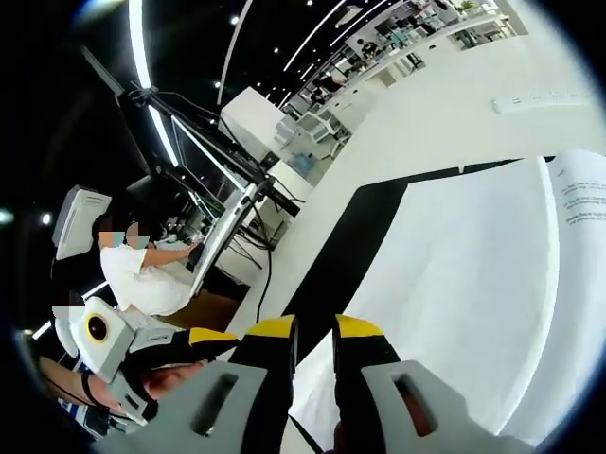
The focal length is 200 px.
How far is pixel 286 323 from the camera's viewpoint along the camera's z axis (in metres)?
0.094

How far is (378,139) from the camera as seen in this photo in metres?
0.381

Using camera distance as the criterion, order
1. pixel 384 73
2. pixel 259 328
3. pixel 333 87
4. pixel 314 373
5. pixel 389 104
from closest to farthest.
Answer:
pixel 259 328 < pixel 314 373 < pixel 389 104 < pixel 384 73 < pixel 333 87

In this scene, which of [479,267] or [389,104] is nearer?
[479,267]

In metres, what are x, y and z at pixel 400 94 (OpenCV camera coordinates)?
(0.284, -0.438, 0.479)

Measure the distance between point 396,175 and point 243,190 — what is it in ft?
0.928

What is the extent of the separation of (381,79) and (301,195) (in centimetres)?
193.1

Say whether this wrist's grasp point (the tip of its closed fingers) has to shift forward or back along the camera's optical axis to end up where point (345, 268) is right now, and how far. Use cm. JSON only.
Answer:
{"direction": "forward", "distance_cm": 9.5}

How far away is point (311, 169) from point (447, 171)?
3679 mm

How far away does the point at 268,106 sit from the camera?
386.5 cm

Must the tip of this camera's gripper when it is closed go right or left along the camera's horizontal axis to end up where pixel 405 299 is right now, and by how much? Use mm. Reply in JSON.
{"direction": "right", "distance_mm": 69}

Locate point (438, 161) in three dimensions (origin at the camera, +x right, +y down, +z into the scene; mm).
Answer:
(155, -85, 195)

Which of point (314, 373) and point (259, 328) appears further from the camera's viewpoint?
point (314, 373)

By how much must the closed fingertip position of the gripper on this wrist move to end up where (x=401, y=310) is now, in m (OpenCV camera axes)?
(0.064, -0.001, 0.007)

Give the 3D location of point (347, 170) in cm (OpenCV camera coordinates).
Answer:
(7.7, -12.7, 39.8)

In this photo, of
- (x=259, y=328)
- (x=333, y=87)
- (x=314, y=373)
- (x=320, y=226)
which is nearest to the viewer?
(x=259, y=328)

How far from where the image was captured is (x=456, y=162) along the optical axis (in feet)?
0.557

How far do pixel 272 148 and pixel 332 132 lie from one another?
1672 mm

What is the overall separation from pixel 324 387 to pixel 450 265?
14.2 centimetres

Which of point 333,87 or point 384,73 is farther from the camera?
point 333,87

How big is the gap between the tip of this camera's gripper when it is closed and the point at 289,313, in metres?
0.133

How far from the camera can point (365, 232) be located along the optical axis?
233 millimetres

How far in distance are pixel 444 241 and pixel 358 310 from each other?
0.315 feet

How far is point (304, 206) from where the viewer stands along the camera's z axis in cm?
46.8

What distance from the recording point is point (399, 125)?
342 millimetres

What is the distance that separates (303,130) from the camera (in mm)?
2997

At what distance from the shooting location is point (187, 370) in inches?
5.70
